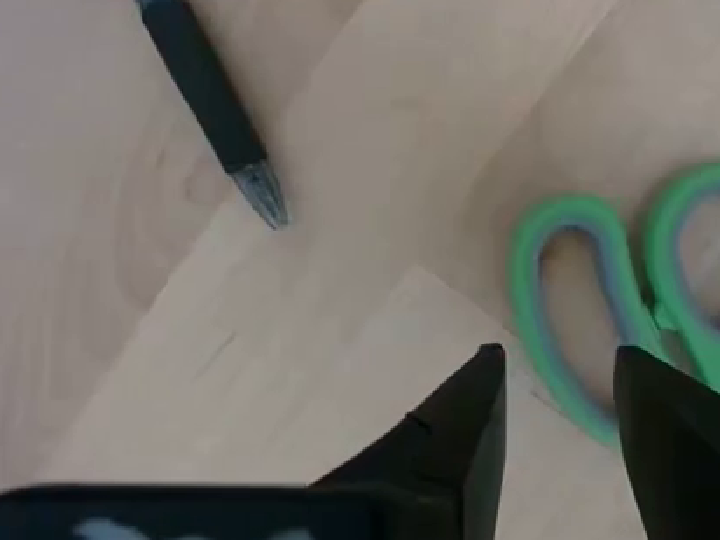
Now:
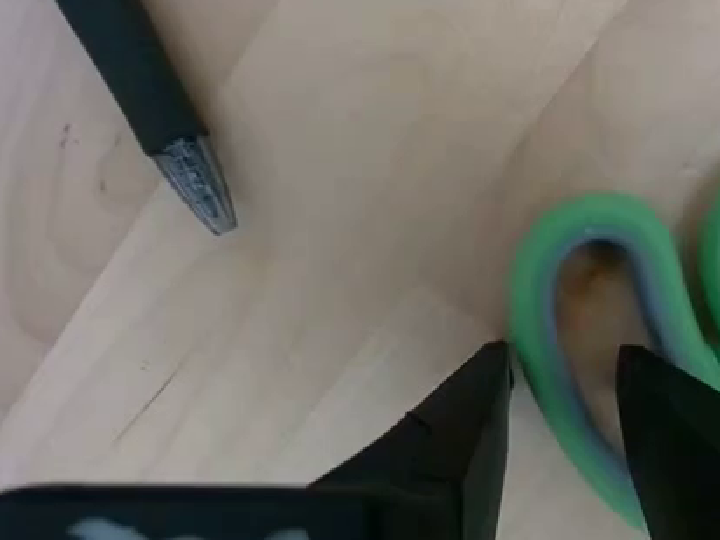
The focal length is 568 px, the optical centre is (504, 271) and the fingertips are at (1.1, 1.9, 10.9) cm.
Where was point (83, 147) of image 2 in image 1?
[175, 166]
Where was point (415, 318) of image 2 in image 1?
[421, 295]
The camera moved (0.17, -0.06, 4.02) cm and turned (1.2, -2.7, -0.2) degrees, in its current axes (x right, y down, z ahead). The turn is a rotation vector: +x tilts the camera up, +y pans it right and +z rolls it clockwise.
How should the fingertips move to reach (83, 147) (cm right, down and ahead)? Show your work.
Match in image 1: (175, 166)
Lens distortion: small
Without the rotation = (175, 166) rotated by (-1.2, 2.7, 0.2) degrees = (211, 180)
Disparity in x = 211 − 83 = 128 px
Pixels from centre = 211 − 504 = -293 px
Depth = (focal length × move right − pixels from centre × move ahead) ÷ disparity = (568 × 0.17 − (-293) × 4.02) ÷ 128 = (96.56 − (-1177.86)) ÷ 128 = 1274.42 ÷ 128 = 10.0 cm
Right of the camera = (x − centre x) × depth ÷ focal length = (83 − 504) × 10.0 ÷ 568 = -7.4 cm
Down from the camera = (y − centre y) × depth ÷ focal length = (147 − 271) × 10.0 ÷ 568 = -2.2 cm
From the fingertips = (right, down, depth) − fingertips = (-7.4, -2.2, 10.0) − (1.1, 1.9, 10.9) = (-8.5, -4.1, -0.9) cm
Between the fingers? no
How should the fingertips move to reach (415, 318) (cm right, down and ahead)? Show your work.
Match in image 1: (421, 295)
Lens distortion: small
Without the rotation = (421, 295) rotated by (-1.2, 2.7, 0.2) degrees = (448, 307)
Disparity in x = 448 − 415 = 33 px
Pixels from centre = 448 − 504 = -56 px
Depth = (focal length × move right − pixels from centre × move ahead) ÷ disparity = (568 × 0.17 − (-56) × 4.02) ÷ 33 = (96.56 − (-225.12)) ÷ 33 = 321.68 ÷ 33 = 9.7 cm
Right of the camera = (x − centre x) × depth ÷ focal length = (415 − 504) × 9.7 ÷ 568 = -1.5 cm
Down from the camera = (y − centre y) × depth ÷ focal length = (318 − 271) × 9.7 ÷ 568 = 0.8 cm
From the fingertips = (right, down, depth) − fingertips = (-1.5, 0.8, 9.7) − (1.1, 1.9, 10.9) = (-2.6, -1.1, -1.2) cm
Between the fingers? maybe
